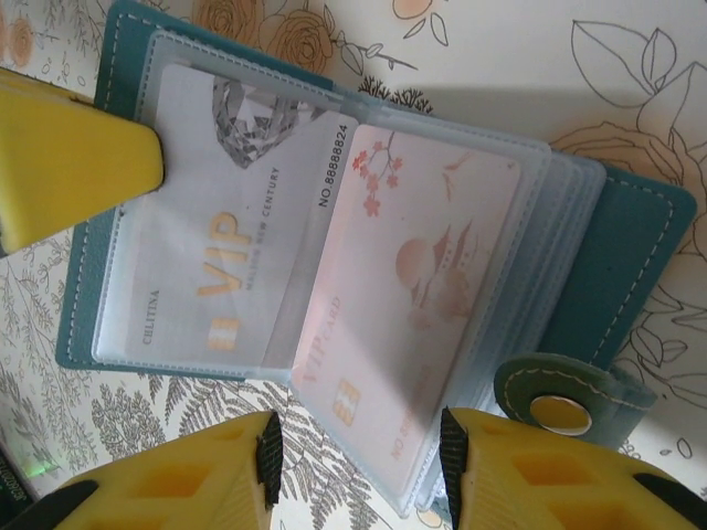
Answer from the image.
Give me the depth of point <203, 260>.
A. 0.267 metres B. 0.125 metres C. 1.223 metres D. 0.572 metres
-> B
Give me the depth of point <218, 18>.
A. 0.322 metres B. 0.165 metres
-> B
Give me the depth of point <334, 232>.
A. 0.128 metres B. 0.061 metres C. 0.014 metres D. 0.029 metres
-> A
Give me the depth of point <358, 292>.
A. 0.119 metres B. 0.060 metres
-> A
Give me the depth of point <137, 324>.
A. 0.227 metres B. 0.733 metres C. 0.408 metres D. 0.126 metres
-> D
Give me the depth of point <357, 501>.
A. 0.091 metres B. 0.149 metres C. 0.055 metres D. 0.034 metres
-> B
